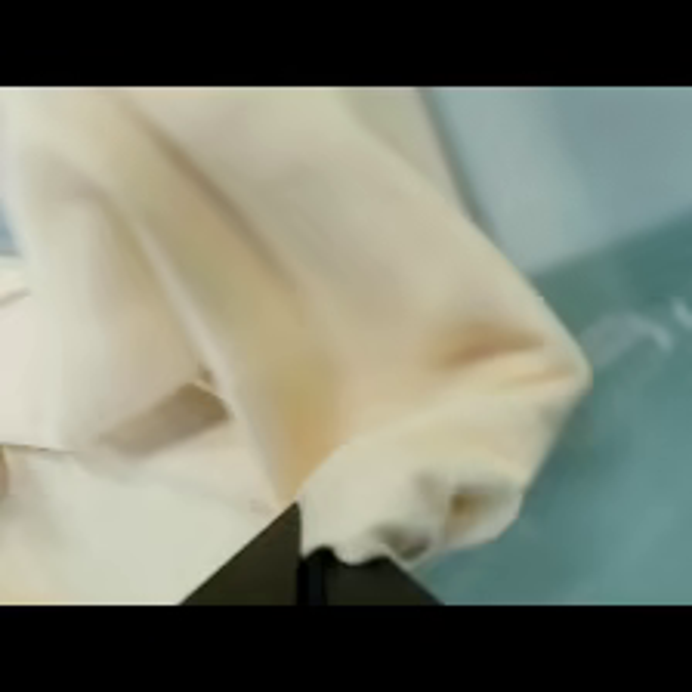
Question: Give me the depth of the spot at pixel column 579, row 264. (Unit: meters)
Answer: 0.179m

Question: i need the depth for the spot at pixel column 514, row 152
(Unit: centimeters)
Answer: 18.1cm

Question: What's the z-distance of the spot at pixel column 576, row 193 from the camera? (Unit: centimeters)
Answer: 17.4cm

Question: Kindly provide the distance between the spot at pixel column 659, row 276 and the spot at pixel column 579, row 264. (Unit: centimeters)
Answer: 1.9cm

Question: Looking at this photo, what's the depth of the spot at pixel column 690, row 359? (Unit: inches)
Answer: 6.6in

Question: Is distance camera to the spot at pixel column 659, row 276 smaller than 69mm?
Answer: Nope

